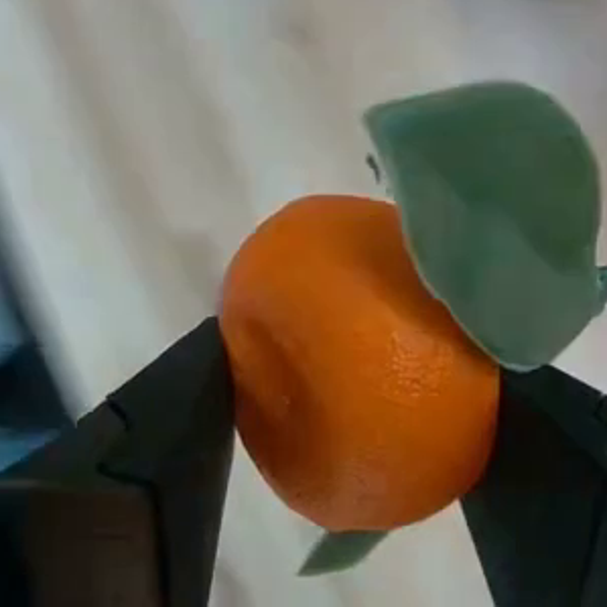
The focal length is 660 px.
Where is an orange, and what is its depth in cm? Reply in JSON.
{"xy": [366, 392], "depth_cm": 7.9}
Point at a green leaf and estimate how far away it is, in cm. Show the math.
Position in the image: (480, 143)
Edges: (462, 88), (553, 355)
Size in pixels = √((553 − 462)² + (355 − 88)²) = 282 px
Real size ≈ 3.4 cm
Distance = focal length × real size / size in pixels = 660 × 3.4 / 282 = 8.0 cm
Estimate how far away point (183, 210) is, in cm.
27.2
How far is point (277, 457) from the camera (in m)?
0.088
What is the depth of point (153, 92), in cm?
26.9
